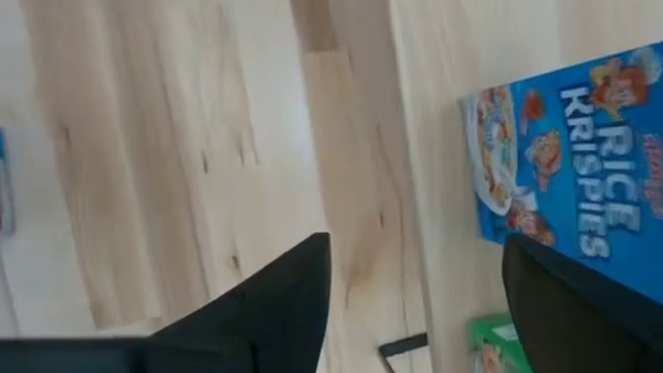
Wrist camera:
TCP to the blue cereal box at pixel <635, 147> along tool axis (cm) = 1.8
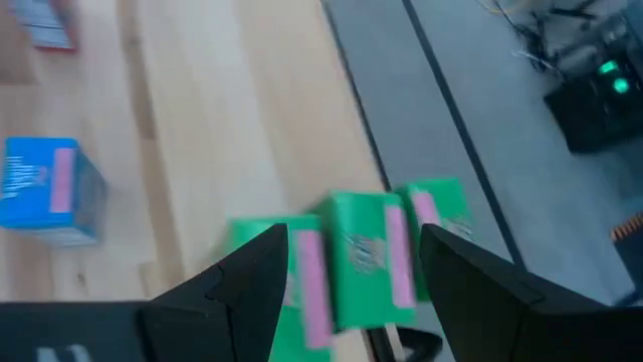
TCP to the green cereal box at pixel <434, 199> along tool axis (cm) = 8.5
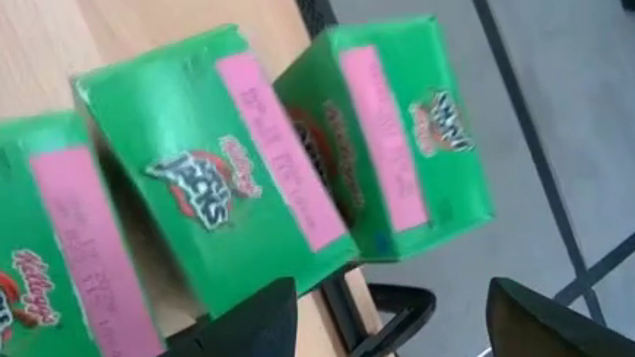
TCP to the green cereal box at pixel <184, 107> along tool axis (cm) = 1.6
